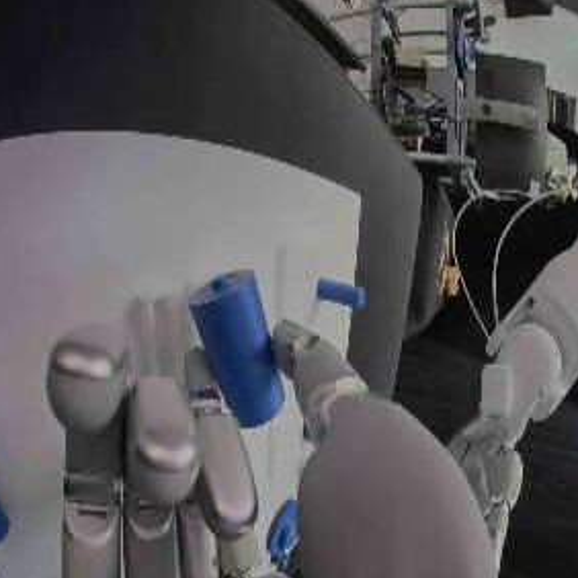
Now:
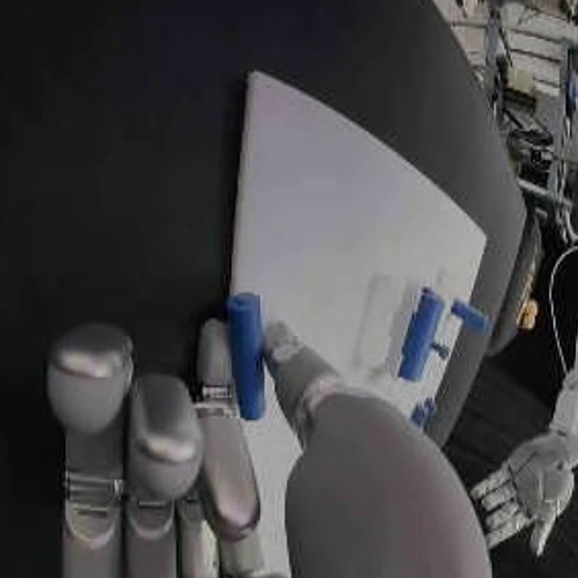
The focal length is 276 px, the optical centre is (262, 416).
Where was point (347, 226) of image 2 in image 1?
[55, 271]
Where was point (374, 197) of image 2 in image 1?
[98, 212]
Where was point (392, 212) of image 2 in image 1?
[145, 216]
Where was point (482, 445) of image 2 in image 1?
[427, 421]
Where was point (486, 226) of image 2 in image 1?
[361, 195]
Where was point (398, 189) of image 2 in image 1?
[149, 182]
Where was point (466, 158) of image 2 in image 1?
[299, 115]
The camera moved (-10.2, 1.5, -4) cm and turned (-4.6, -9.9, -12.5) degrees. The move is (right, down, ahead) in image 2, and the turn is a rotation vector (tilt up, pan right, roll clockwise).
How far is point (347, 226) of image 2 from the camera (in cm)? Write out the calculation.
Match in image 1: (55, 271)
Lens distortion: too large to triangulate
Depth by eye ~ 13.5 cm
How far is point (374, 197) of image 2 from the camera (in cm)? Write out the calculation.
Match in image 1: (98, 212)
Lens distortion: too large to triangulate
Depth by eye ~ 13.6 cm
